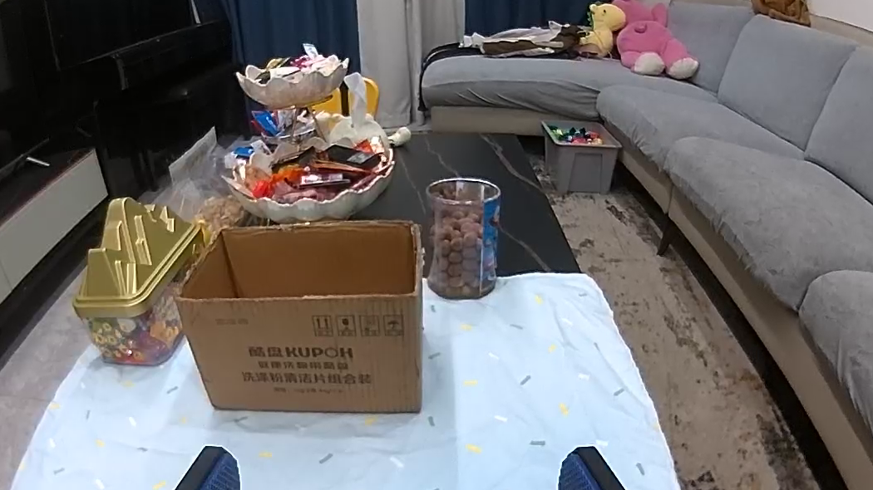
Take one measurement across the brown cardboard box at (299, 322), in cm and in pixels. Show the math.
Real size ≈ 20.8 cm
Edge pixels: (299, 225), (299, 410)
Apparent size = 410 - 225 = 185 px
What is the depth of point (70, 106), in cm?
161.9
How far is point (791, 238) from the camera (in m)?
0.807
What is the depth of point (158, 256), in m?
0.617
